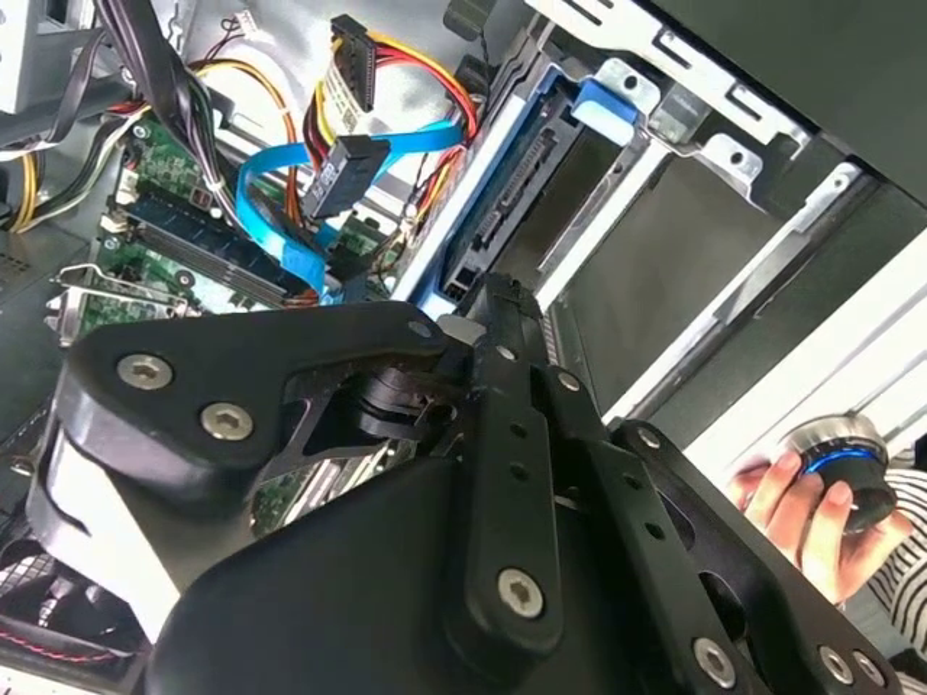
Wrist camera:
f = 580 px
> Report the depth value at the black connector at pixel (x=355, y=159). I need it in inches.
From the viewpoint of this photo, the black connector at pixel (x=355, y=159) is 5.3in away.
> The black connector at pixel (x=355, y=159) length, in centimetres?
Taking its longest dimension, the black connector at pixel (x=355, y=159) measures about 2.4cm.
